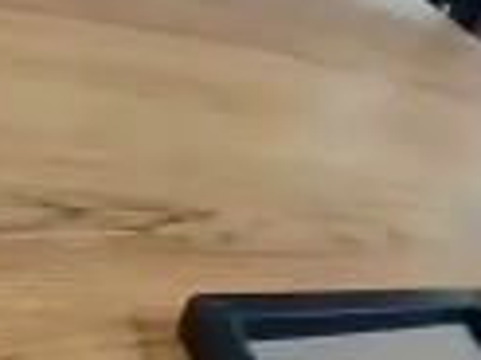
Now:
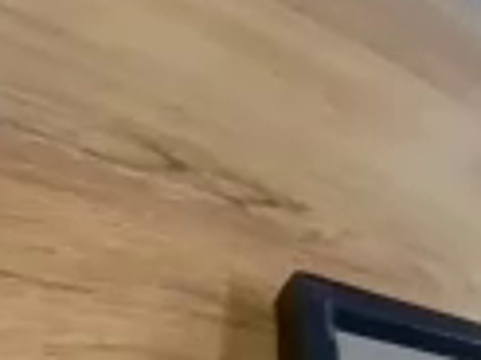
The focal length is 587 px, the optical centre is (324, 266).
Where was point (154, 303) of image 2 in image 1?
[87, 348]
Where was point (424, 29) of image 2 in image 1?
[288, 10]
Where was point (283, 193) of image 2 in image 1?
[187, 207]
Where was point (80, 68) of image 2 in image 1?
out of view
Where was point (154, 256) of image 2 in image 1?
[76, 304]
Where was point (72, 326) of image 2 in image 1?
out of view
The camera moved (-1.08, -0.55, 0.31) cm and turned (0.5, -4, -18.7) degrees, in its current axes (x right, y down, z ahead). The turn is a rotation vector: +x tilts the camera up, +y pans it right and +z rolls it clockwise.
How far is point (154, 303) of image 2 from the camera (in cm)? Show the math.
In image 1: (87, 348)
Lens distortion: too large to triangulate
Depth ≈ 13.8 cm
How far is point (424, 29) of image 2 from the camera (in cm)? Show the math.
In image 1: (288, 10)
Lens distortion: too large to triangulate
Depth ≈ 45.6 cm
